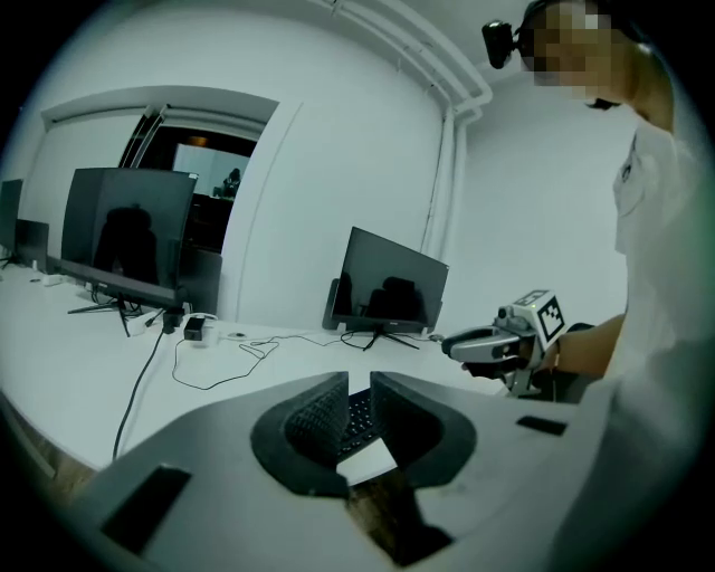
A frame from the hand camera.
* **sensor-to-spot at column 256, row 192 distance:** 588 millimeters
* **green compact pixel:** no green compact visible
